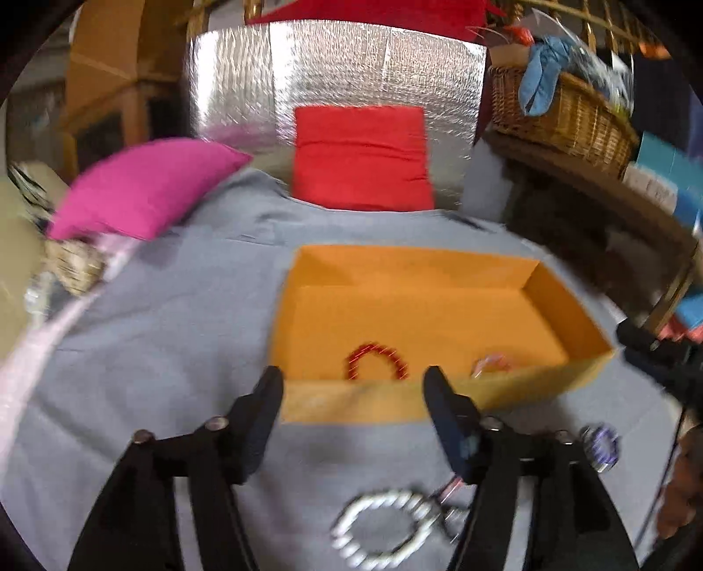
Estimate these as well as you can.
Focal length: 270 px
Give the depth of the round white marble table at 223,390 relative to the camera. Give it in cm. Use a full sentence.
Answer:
I'd need a view that shows the round white marble table, and this one doesn't.
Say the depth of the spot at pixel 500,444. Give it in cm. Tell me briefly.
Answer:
Estimated at 6.3 cm.
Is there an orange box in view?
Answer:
Yes
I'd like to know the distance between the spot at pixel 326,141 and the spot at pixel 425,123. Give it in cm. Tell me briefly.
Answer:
My estimate is 35.4 cm.
